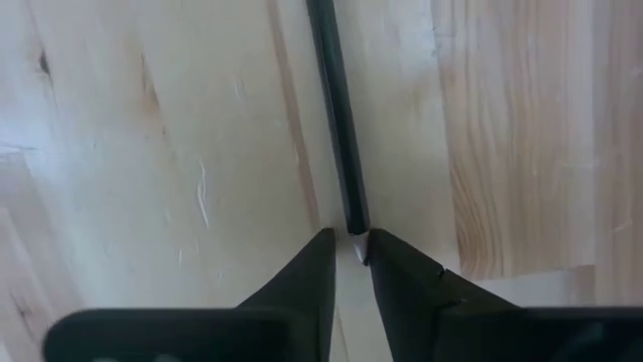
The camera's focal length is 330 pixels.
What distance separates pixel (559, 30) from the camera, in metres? 0.080 m, roughly.
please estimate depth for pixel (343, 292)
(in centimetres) Pixel (343, 292) sits about 9.6 cm away.
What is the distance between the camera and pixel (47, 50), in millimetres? Depth: 85 mm.
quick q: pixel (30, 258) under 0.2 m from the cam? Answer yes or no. Yes
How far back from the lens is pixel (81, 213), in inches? Somewhere near 3.7 in.
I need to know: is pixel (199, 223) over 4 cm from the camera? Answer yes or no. Yes
